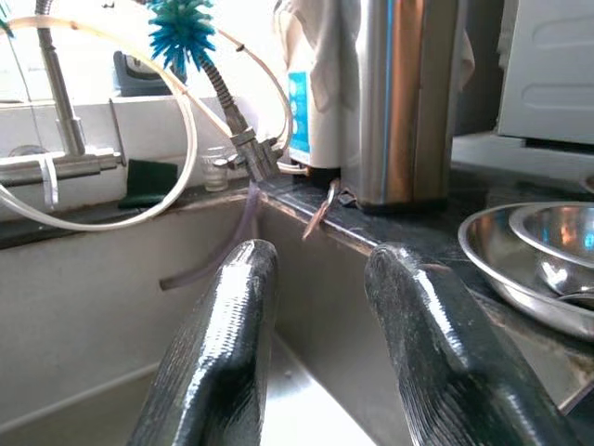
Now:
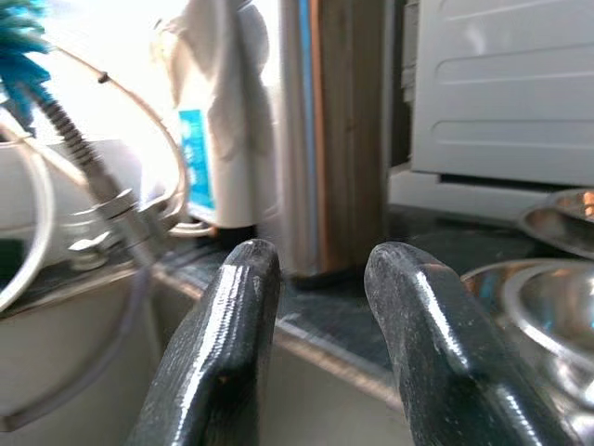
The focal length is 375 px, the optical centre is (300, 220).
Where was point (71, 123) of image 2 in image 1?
[222, 79]
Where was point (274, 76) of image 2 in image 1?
[363, 45]
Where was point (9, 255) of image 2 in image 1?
[169, 174]
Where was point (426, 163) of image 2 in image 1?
[512, 128]
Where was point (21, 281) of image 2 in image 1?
[177, 190]
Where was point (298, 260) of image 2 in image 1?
[368, 191]
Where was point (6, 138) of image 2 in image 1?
[172, 92]
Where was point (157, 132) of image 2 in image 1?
[272, 88]
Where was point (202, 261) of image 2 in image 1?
[297, 192]
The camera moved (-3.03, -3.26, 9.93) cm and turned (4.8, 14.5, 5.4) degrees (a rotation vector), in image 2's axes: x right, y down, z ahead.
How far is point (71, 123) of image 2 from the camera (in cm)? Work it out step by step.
In image 1: (222, 79)
Lens distortion: small
With the camera's turn undone = (222, 79) rotated by (-4.8, -14.5, -5.4) degrees = (106, 116)
Disparity in x = 106 - 71 = 35 px
Pixels from centre = 106 - 300 = -194 px
Depth = (focal length · move right - pixels from centre · move ahead) / disparity = (375 · (-3.03) - (-194) · 9.93) / 35 = (-1136.25 - (-1926.42)) / 35 = 790.17 / 35 = 22.6 cm
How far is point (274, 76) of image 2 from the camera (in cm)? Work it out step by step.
In image 1: (363, 45)
Lens distortion: small
With the camera's turn undone = (363, 45) rotated by (-4.8, -14.5, -5.4) degrees = (252, 82)
Disparity in x = 252 - 274 = -22 px
Pixels from centre = 252 - 300 = -48 px
Depth = (focal length · move right - pixels from centre · move ahead) / disparity = (375 · (-3.03) - (-48) · 9.93) / (-22) = (-1136.25 - (-476.64)) / (-22) = -659.61 / (-22) = 30.0 cm
